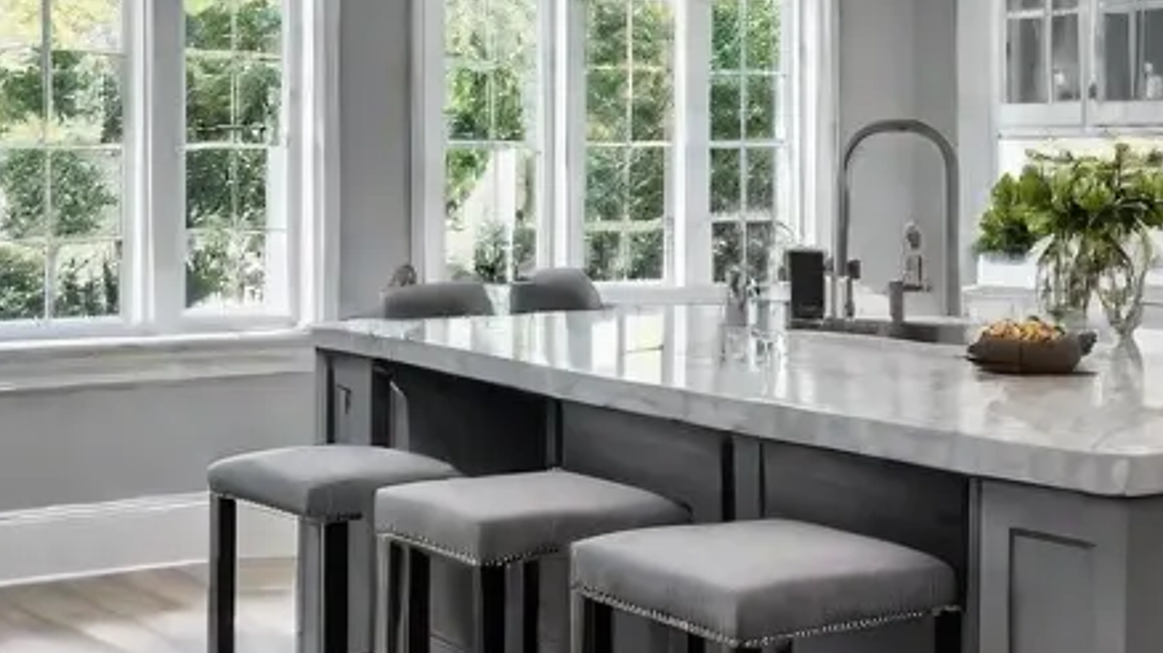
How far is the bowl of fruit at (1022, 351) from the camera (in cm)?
360.7
